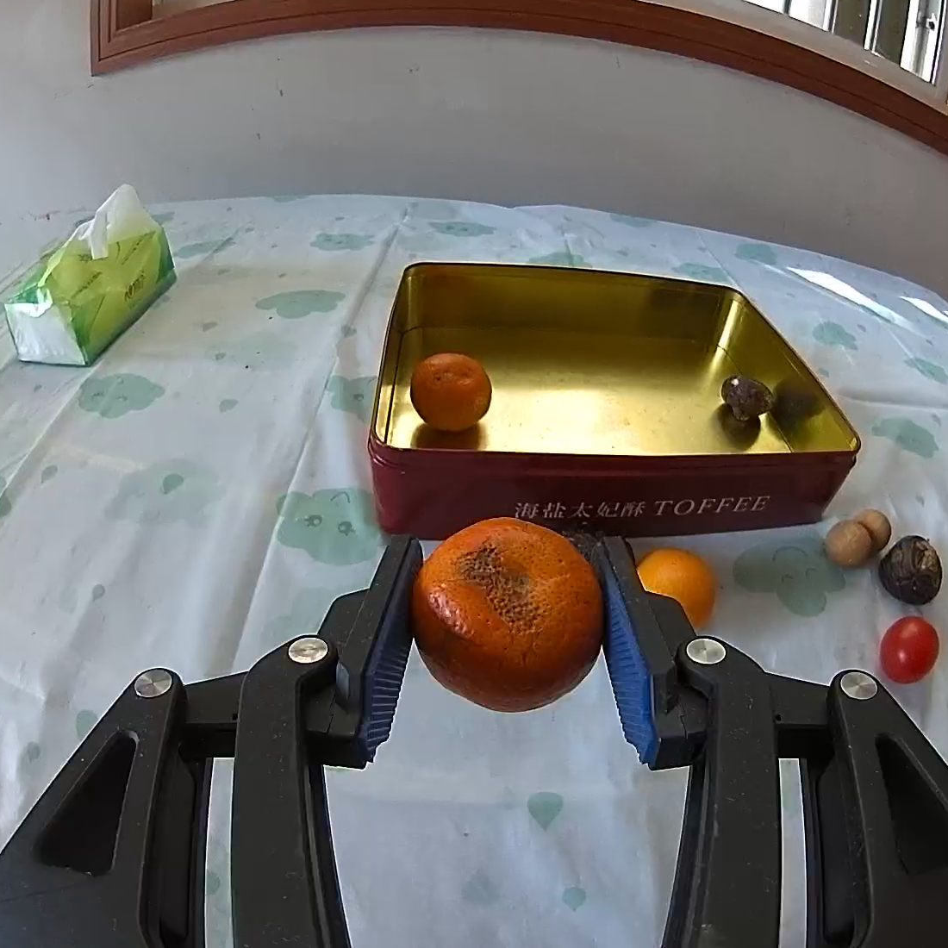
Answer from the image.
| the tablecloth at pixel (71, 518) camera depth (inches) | 7.8 |
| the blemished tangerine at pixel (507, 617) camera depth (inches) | 3.6 |
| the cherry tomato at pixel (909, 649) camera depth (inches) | 6.3 |
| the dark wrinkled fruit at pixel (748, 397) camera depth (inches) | 11.6 |
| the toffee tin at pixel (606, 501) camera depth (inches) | 8.4 |
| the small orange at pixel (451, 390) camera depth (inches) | 10.1 |
